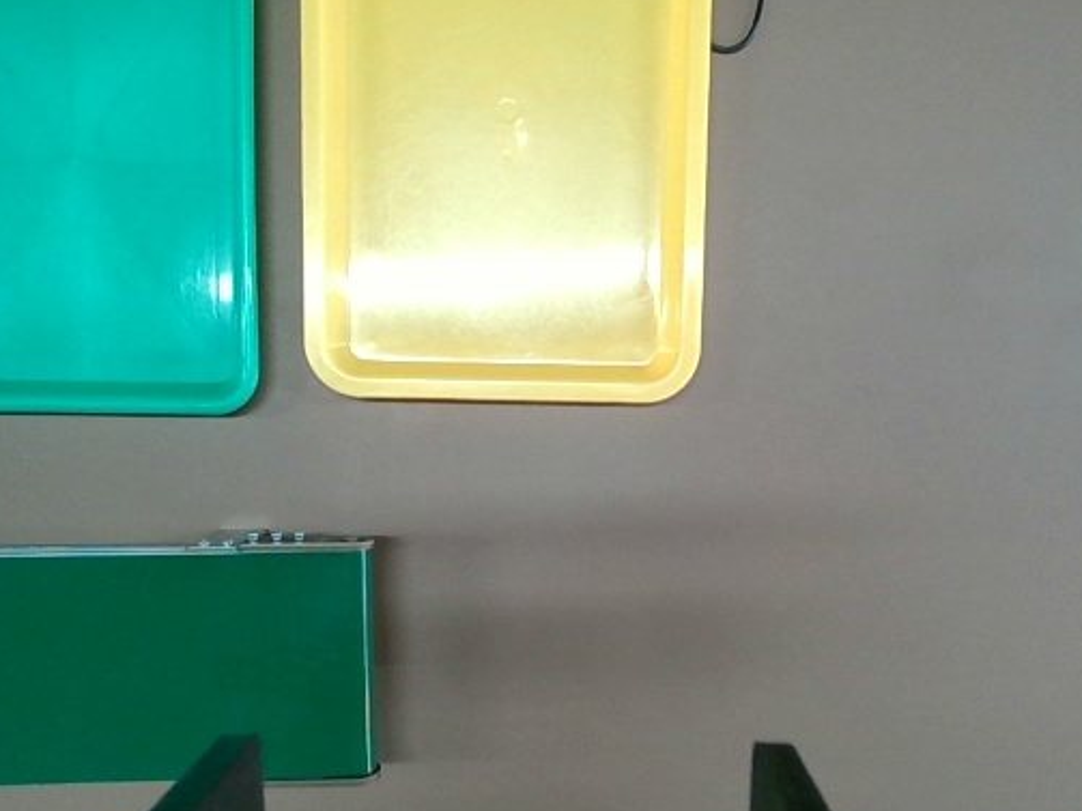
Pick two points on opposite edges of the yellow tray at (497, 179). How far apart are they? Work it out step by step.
Real size ≈ 26.6 cm
Edge pixels: (302, 172), (706, 172)
Apparent size = 706 - 302 = 404 px
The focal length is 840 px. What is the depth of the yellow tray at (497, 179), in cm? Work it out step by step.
Distance = focal length × real size / apparent size = 840 × 26.6 / 404 = 55.3 cm
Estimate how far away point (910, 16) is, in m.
0.57
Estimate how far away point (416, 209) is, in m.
0.57
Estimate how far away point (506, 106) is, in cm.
56.5
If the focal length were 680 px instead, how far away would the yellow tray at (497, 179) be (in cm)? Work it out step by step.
Distance = focal length × real size / apparent size = 680 × 26.6 / 404 = 44.8 cm
